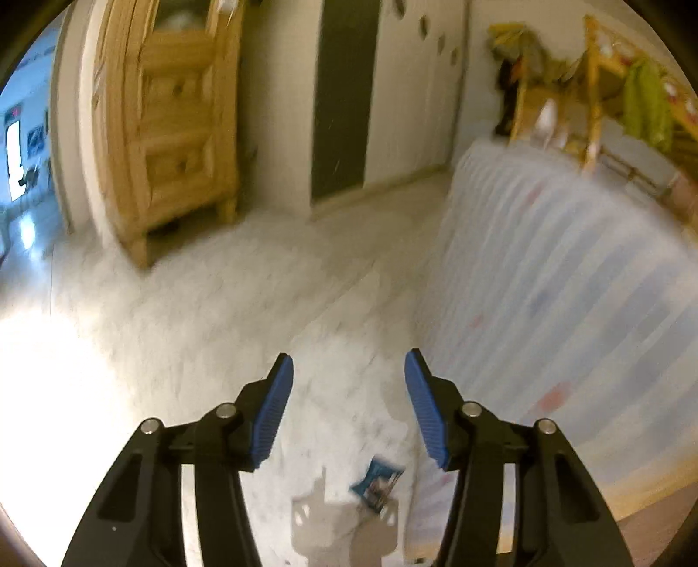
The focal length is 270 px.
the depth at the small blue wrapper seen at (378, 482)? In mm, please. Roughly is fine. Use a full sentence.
The distance between the lens and the small blue wrapper seen at (378, 482) is 340 mm.

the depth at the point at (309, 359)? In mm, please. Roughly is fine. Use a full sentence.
The distance between the lens and the point at (309, 359) is 514 mm.

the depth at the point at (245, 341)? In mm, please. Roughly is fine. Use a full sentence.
The distance between the lens and the point at (245, 341) is 524 mm.

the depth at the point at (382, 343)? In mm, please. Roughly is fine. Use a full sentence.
The distance between the lens and the point at (382, 343) is 568 mm.

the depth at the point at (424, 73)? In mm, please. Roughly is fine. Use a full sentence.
The distance between the lens and the point at (424, 73) is 1178 mm.

